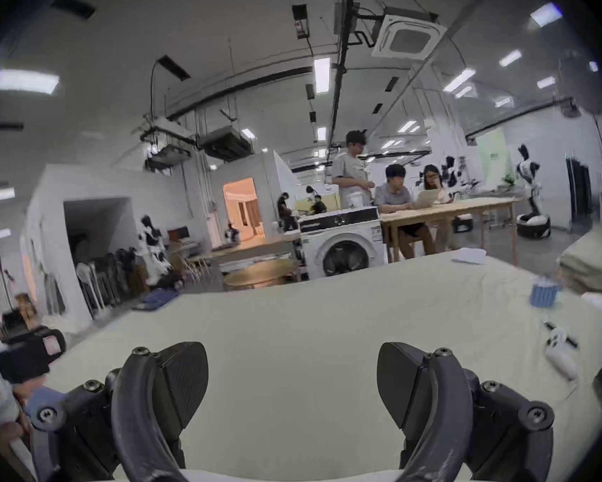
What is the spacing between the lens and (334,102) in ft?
14.800

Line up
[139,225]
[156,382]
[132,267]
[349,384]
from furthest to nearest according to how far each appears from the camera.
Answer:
1. [139,225]
2. [132,267]
3. [349,384]
4. [156,382]

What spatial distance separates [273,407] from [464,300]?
23.13 inches

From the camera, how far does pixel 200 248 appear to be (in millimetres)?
5756

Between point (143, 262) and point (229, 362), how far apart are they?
5.031m

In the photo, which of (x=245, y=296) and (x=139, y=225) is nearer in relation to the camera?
(x=245, y=296)

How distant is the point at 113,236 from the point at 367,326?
20.653 feet

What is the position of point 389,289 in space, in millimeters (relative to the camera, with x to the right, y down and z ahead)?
(332, 175, 691)

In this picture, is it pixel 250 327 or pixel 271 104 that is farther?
pixel 271 104

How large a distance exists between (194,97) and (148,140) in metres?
1.659

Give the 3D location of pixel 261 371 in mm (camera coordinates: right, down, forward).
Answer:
(-89, 300, 396)

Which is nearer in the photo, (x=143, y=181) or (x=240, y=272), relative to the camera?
(x=240, y=272)

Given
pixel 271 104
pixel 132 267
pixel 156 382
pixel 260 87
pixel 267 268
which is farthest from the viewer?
pixel 271 104

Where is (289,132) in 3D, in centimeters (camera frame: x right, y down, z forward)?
(-45.1, -462.9, 787.2)

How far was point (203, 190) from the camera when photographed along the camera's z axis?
19.211ft

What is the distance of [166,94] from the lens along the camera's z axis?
3.665 m

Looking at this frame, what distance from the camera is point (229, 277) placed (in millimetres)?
1941

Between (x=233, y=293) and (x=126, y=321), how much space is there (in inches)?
25.01

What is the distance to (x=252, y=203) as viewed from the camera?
6.720 metres

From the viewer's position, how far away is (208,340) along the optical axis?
0.552 meters

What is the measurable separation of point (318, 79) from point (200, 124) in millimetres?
4271

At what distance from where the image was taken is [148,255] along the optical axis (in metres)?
3.144

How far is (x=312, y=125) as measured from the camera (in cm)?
775.6
